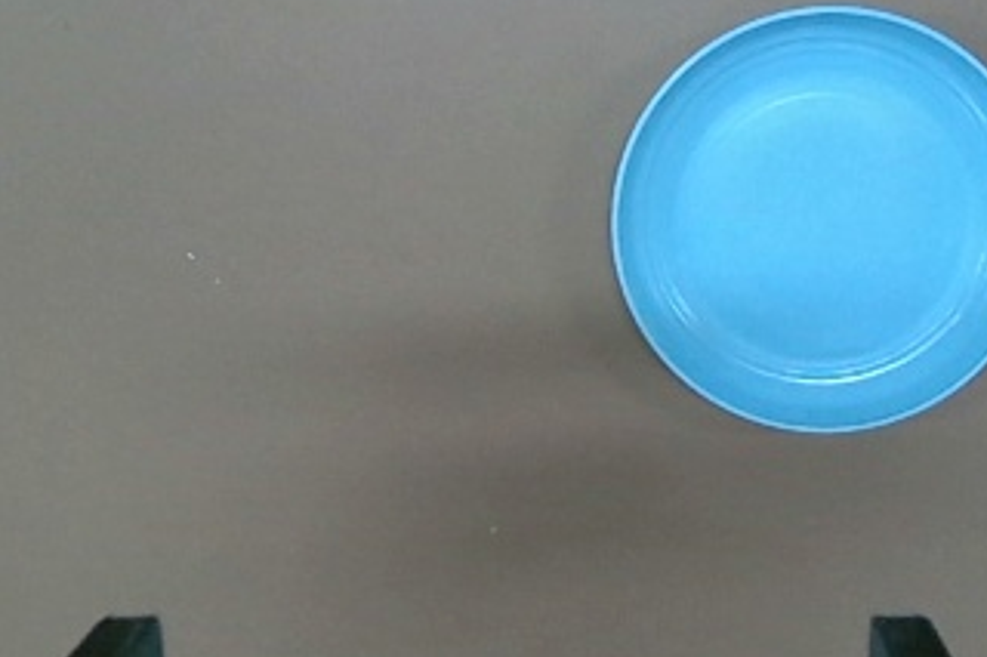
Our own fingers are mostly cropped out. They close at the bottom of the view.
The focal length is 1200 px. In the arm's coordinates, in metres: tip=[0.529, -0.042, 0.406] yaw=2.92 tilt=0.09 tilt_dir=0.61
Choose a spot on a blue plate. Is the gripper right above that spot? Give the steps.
Blue plate: at (828, 192)
Going straight down, the gripper lands at: (624, 196)
Offset right in the picture ≈ 0.094 m
Offset up in the picture ≈ -0.002 m
Picture right, in the arm's axes = (cos(yaw), sin(yaw)) = (cos(2.92), sin(2.92)) = (-0.976, 0.220)
Picture up, in the arm's axes = (-sin(yaw), cos(yaw)) = (-0.220, -0.976)
Move = offset right * picture right + offset up * picture up = 0.094 * (-0.976, 0.220) + (-0.002) * (-0.220, -0.976) = (-0.091, 0.023) m
Goal = tip + move = (0.529, -0.042) + (-0.091, 0.023) = (0.438, -0.019) m
Length of the move = sqrt((-0.091)^2 + 0.023^2) = 0.094 m
Lined up (within 0.02 m)? 0.094 >= 0.02, so no
